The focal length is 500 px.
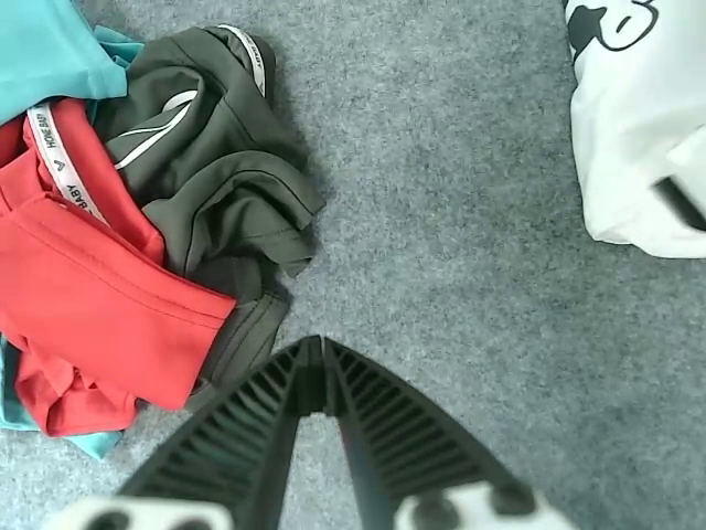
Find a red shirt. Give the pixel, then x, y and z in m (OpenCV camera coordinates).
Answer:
(100, 299), at (-0.096, 0.015, 0.200)

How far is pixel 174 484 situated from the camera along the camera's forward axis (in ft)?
0.276

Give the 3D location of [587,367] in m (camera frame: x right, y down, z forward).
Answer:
(0.123, 0.053, 0.255)

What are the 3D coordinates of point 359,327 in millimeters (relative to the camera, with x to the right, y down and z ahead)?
(8, 34, 258)

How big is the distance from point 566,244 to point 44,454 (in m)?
0.295

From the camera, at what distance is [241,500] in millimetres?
80

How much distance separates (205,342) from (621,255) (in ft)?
0.669

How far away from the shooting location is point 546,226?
0.249m

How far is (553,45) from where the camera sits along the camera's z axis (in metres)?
0.243

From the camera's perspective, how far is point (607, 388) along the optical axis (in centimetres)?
25.5

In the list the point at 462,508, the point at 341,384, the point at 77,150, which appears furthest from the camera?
the point at 77,150

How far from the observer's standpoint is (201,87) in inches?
8.95

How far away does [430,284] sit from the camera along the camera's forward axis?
25.5 centimetres

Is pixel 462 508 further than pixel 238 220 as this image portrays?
No

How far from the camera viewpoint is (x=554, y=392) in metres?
0.256

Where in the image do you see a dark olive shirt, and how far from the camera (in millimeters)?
(222, 166), 219 millimeters

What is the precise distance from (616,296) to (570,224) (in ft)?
0.140

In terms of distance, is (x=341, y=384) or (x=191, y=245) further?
(x=191, y=245)

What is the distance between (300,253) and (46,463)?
0.182 meters

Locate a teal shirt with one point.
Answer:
(50, 45)
